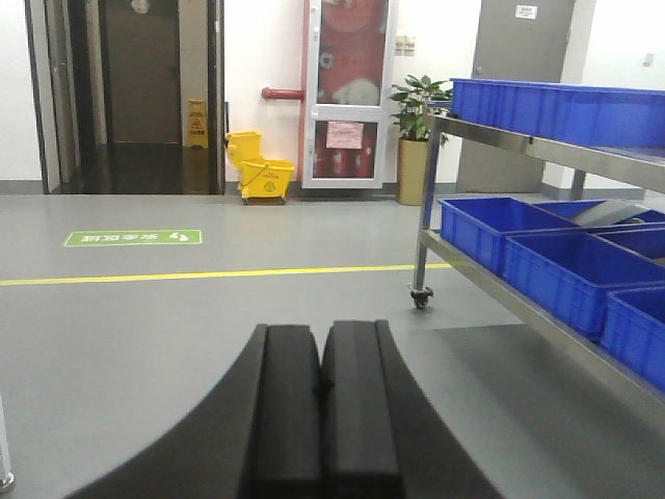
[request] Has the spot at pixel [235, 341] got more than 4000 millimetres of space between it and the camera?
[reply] no
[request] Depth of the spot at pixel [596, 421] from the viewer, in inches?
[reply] Maybe 65.9 inches.
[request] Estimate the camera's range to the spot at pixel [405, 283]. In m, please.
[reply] Maybe 2.637 metres.
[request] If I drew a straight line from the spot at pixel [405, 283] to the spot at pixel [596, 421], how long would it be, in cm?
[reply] 112.0 centimetres
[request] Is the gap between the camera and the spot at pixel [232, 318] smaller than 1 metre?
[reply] no
